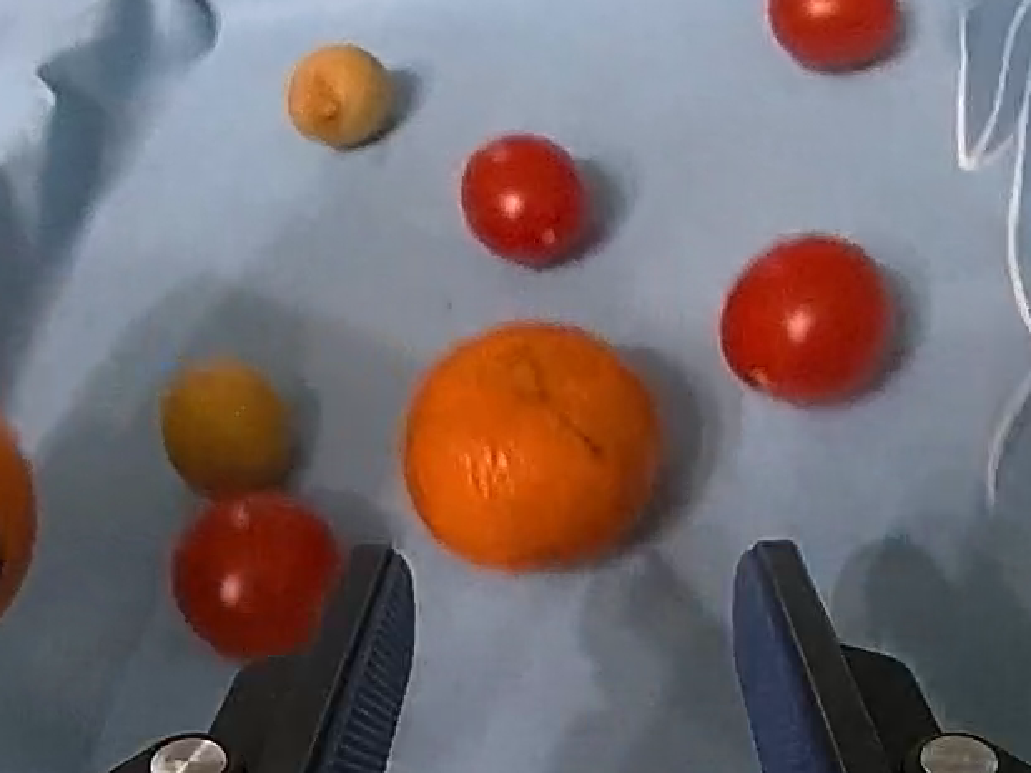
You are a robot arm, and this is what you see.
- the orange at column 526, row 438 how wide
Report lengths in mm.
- My estimate is 40 mm.
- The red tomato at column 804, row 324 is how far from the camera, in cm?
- 16.4 cm from the camera.
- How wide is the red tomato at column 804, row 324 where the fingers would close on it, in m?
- 0.029 m, roughly.
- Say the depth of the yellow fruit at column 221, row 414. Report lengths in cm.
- I'd estimate 18.8 cm.
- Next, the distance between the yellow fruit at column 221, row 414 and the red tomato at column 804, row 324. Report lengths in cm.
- Somewhere around 10.9 cm.
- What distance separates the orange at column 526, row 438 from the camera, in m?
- Roughly 0.150 m from the viewpoint.
